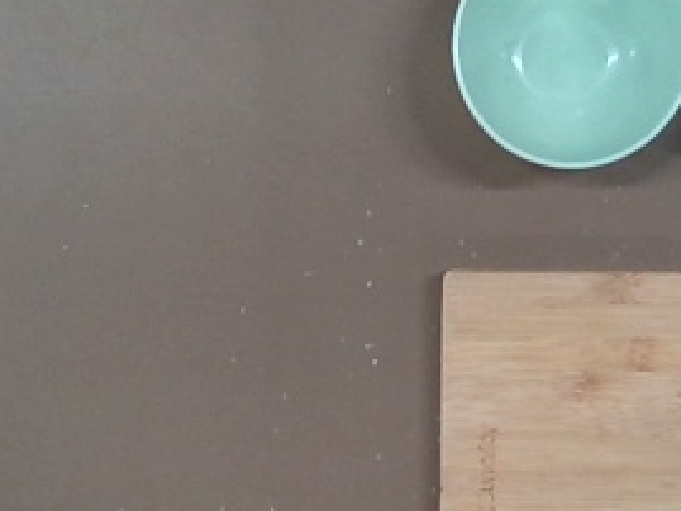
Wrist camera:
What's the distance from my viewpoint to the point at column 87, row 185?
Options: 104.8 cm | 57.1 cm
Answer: 57.1 cm
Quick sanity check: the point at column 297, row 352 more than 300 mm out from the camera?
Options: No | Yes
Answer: Yes
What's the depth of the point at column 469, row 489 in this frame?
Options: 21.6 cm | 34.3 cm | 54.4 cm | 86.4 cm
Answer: 54.4 cm
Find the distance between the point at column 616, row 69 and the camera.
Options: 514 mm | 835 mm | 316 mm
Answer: 514 mm
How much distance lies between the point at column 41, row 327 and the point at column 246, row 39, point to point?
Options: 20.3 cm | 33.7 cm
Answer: 20.3 cm
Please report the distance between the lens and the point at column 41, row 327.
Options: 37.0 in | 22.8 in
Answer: 22.8 in
